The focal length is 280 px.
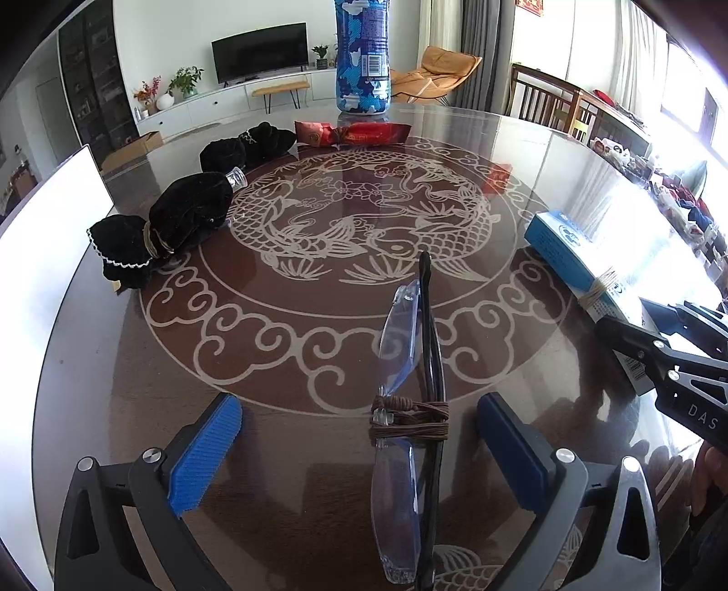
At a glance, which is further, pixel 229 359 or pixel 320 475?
pixel 229 359

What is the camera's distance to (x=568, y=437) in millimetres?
97

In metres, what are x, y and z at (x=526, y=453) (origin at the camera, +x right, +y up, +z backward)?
(0.052, -0.042, -0.066)

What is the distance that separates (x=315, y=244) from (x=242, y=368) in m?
0.089

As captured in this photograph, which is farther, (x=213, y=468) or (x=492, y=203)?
(x=492, y=203)

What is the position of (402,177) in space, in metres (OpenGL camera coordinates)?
(0.041, 0.122, -0.223)

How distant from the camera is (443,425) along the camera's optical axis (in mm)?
99

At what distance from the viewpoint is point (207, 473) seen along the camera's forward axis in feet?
0.242

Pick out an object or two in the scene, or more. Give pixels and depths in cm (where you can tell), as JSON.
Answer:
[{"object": "glass-topped table", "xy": [319, 318]}, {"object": "box", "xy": [568, 255], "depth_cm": 13.6}, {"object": "red wrapped packet", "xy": [360, 133], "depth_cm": 24.8}, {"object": "tall blue camouflage bottle", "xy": [362, 58]}, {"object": "white board", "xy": [40, 272]}]

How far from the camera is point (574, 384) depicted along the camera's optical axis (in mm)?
113

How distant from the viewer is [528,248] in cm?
17.1

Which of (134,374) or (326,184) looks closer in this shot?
(134,374)

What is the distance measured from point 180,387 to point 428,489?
0.122 metres

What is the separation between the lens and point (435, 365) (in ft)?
0.395

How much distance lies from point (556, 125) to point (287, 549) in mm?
2552

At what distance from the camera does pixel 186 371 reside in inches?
4.79

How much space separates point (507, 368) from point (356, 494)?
90 mm

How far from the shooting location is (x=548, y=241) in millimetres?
148
